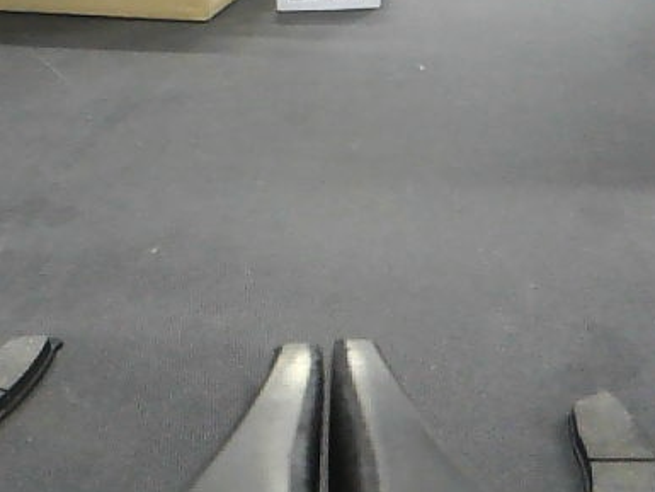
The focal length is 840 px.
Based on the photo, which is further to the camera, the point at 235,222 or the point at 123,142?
the point at 123,142

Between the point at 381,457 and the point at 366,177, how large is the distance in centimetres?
62.4

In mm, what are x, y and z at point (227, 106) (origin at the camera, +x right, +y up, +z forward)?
(-103, 144, 855)

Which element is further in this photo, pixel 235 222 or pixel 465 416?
pixel 235 222

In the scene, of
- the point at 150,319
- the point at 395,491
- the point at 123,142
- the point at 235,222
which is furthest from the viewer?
the point at 123,142

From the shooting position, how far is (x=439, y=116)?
812 mm

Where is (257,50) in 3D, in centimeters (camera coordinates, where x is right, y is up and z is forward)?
(-8.4, 23.6, 99.5)

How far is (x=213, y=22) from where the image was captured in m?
1.09

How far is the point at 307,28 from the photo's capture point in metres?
1.06

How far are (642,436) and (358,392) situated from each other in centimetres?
37.0

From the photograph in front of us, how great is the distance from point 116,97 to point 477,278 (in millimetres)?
484

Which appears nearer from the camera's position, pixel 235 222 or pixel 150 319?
pixel 150 319

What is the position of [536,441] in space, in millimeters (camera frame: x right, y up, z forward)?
(111, -103, 454)

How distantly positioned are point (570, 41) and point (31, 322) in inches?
27.46

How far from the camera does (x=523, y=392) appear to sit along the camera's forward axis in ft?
1.59

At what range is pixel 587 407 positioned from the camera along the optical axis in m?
0.46

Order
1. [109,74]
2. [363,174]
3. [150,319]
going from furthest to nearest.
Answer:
[109,74] → [363,174] → [150,319]

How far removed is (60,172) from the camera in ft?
2.44

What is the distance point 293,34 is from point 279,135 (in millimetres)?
294

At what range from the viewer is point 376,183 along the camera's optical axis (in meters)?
0.70

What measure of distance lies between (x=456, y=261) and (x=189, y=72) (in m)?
0.47

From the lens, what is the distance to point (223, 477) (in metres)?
0.09

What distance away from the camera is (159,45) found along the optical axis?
3.381 feet
